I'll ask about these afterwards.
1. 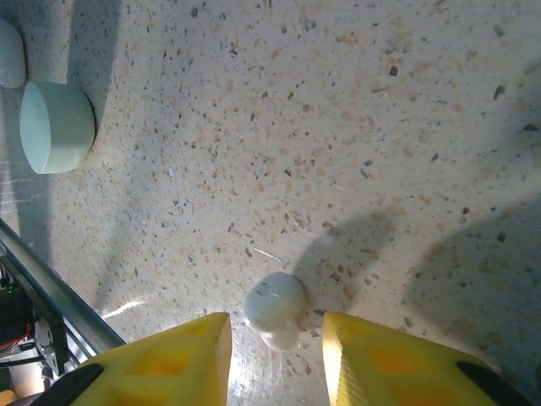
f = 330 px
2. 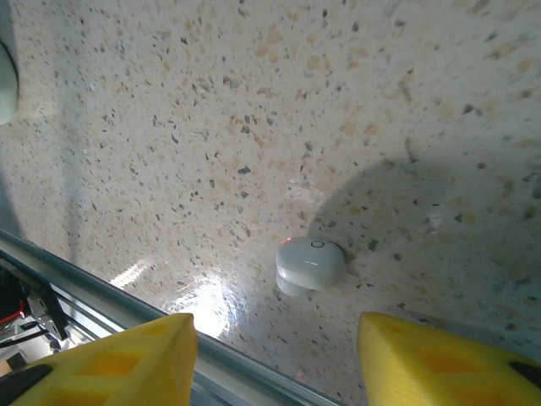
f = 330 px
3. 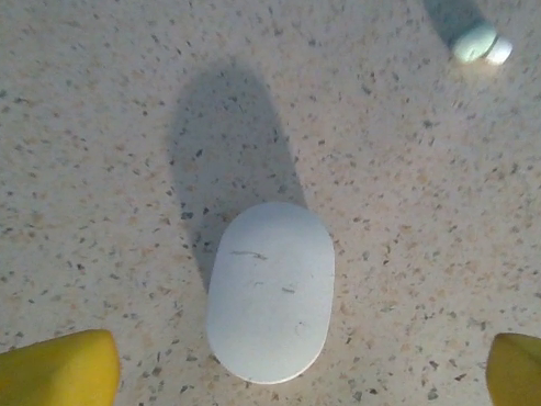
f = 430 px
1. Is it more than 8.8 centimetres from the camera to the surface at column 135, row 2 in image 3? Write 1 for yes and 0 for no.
1
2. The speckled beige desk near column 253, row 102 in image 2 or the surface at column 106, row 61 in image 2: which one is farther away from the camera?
surface at column 106, row 61 in image 2
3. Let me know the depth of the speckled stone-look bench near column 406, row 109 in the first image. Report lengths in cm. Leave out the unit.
7.6
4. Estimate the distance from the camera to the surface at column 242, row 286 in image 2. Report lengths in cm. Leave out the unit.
14.0
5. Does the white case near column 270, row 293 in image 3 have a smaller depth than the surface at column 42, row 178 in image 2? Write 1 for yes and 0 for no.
1
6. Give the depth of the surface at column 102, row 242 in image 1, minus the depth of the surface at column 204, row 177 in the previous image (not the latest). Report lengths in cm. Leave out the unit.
8.8
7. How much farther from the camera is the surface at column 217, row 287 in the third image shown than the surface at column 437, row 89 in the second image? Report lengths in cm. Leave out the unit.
6.9
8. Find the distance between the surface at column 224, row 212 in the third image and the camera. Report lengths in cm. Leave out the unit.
17.5
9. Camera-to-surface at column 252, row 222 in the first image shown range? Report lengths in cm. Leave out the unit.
11.7
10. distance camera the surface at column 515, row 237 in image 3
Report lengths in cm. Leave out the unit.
16.7
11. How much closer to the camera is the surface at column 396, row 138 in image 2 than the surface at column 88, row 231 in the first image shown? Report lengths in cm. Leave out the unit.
14.6
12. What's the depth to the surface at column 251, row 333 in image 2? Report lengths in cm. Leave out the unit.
15.1
